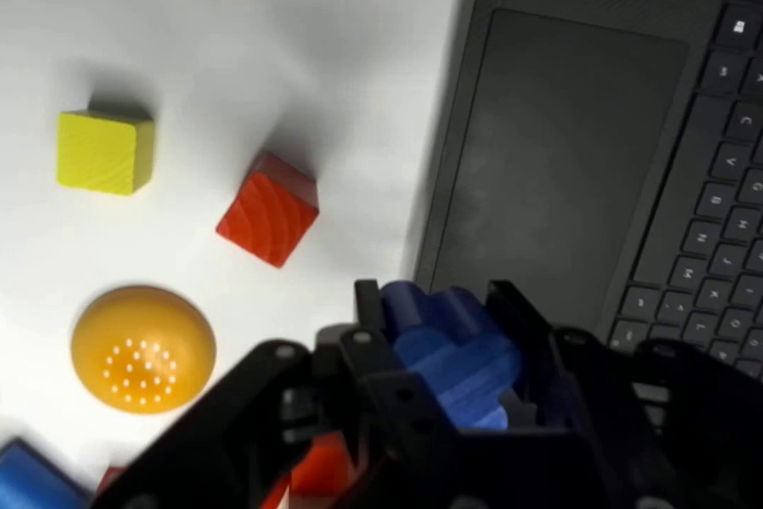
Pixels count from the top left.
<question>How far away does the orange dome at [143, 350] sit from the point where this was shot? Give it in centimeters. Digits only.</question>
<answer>24.8</answer>
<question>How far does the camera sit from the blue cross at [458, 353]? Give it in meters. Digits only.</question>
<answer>0.139</answer>
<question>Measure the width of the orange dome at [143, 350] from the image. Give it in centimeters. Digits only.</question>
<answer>7.0</answer>
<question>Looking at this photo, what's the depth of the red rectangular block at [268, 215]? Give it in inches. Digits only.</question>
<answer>7.5</answer>
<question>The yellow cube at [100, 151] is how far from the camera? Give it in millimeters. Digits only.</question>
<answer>207</answer>
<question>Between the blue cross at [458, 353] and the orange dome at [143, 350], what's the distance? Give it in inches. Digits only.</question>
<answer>6.6</answer>
